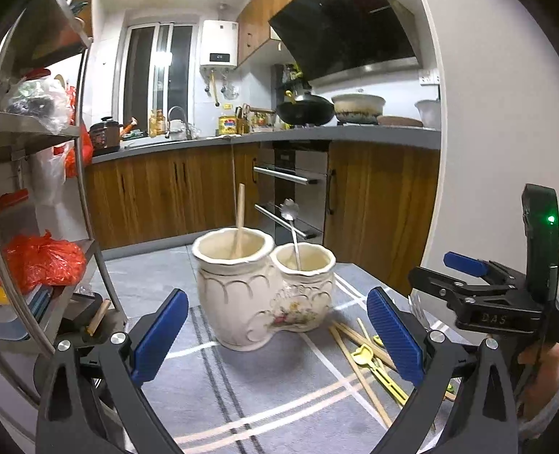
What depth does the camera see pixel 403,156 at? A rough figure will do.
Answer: roughly 46 cm
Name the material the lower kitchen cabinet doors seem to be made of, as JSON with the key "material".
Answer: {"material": "wood"}
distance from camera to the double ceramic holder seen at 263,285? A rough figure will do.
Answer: roughly 22 cm
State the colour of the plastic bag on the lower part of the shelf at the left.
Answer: The plastic bag there is red.
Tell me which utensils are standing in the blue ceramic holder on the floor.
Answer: The ceramic holder is white rather than blue, and it has a wooden-handled utensil and a metal spoon-like utensil standing in it.
